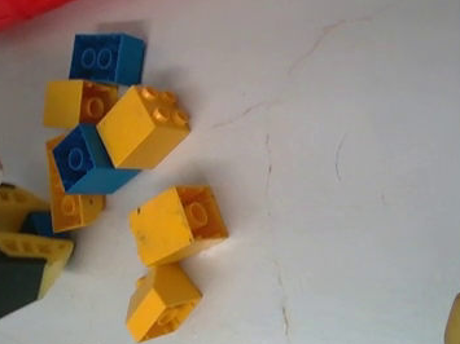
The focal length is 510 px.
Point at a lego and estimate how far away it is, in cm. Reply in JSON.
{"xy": [144, 126], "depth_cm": 28.4}
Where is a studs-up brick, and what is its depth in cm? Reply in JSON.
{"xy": [165, 298], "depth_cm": 26.9}
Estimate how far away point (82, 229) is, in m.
0.36
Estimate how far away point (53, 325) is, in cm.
36.9
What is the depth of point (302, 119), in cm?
26.0
